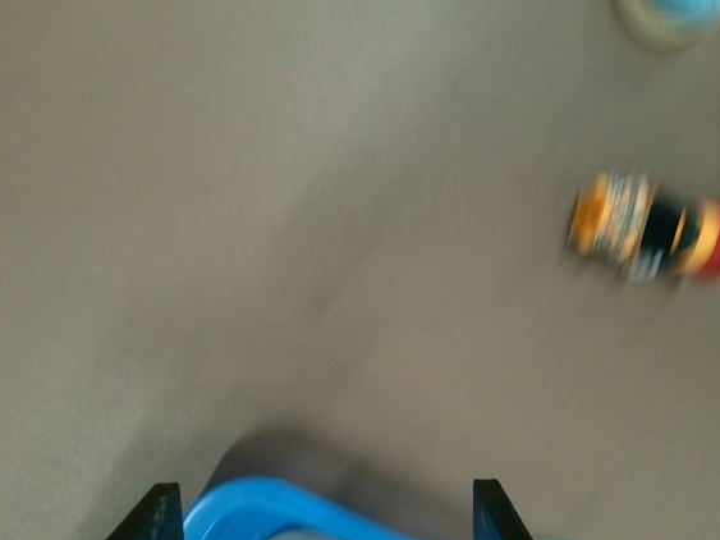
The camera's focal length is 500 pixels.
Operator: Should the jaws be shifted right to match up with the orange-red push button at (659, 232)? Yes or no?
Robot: yes
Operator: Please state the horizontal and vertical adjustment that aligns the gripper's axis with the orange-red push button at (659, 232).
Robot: right 15.7 cm, up 8.8 cm
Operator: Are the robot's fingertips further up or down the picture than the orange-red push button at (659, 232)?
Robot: down
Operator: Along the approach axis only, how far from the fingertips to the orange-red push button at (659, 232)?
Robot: about 8.5 cm
